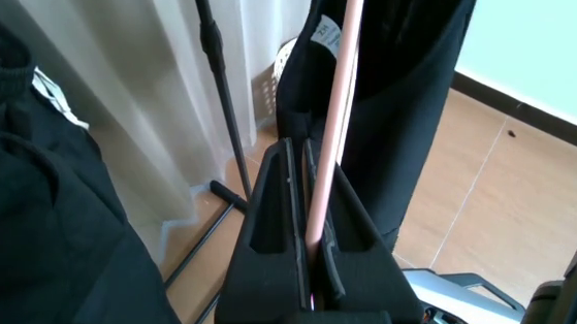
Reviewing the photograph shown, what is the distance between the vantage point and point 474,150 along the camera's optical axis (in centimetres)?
139.5

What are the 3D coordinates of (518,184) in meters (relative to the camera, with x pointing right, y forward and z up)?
(0.877, 1.310, -0.085)

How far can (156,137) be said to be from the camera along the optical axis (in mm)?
887

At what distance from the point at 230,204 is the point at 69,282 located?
0.98 m

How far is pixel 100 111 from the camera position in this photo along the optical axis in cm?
60.7

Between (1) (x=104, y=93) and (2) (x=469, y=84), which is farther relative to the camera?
(2) (x=469, y=84)

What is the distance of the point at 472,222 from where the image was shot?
1241 mm

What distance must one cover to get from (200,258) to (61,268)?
955 mm

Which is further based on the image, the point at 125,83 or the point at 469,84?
the point at 469,84

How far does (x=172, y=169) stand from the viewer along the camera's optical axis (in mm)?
1003

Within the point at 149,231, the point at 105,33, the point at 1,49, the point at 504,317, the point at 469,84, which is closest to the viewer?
the point at 1,49

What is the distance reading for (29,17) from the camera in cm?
42.2

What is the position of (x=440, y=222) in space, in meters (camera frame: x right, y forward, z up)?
(0.552, 1.244, -0.221)

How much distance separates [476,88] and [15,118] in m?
1.61

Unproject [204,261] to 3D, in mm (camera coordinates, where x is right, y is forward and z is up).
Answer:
(-297, 1167, -353)

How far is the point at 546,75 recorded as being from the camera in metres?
1.27

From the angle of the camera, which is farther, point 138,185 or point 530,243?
point 530,243

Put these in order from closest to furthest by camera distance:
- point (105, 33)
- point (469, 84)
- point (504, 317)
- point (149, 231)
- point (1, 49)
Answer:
1. point (1, 49)
2. point (105, 33)
3. point (504, 317)
4. point (149, 231)
5. point (469, 84)

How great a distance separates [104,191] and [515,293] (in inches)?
49.82

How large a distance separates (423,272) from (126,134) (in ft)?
2.66

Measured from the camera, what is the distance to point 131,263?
0.41m

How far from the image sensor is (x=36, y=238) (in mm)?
235

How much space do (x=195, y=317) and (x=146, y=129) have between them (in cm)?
64.6
